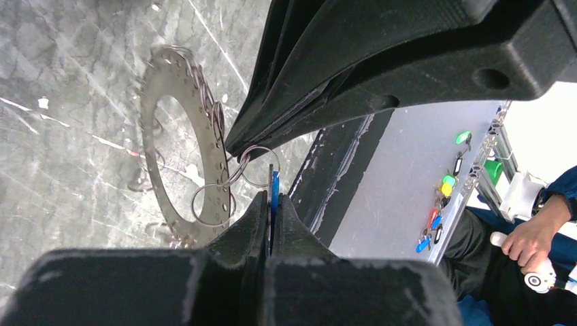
**In this picture, how far from the camera is the point at (74,207)? (Unit: m) Reply in plain English.**
The range from the camera to the point at (74,207) is 0.238 m.

**How much is the distance from the point at (190,160) to the point at (36,125)? (Unit: m) Reply in plain English.**
Measured in 3D, the distance from the point at (190,160) to the point at (36,125) is 0.119 m.

**The point at (36,125) is how far from the camera? (Unit: m) Reply in plain English.**
Judging by eye, the point at (36,125) is 0.211 m from the camera.

